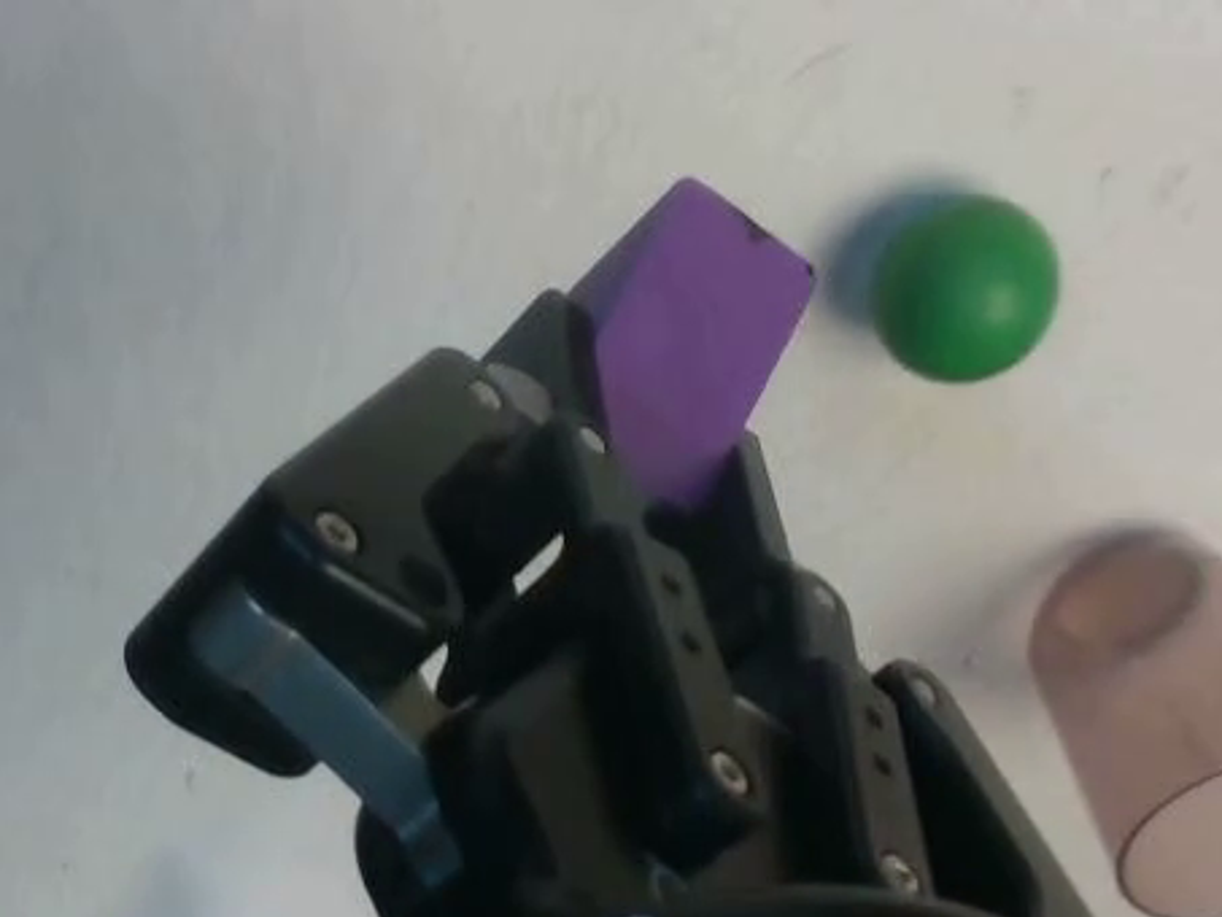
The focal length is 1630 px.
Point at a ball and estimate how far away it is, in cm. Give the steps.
Position in the image: (964, 287)
Opposite edges: (964, 200), (964, 381)
Size in pixels = 381 - 200 = 181 px
Actual size: about 4.2 cm
Depth = focal length * actual size / size in pixels = 1630 * 4.2 / 181 = 37.8 cm
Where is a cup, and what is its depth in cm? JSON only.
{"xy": [1145, 718], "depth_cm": 43.6}
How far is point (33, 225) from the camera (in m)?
0.405
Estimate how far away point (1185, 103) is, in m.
0.391
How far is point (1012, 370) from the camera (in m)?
0.442
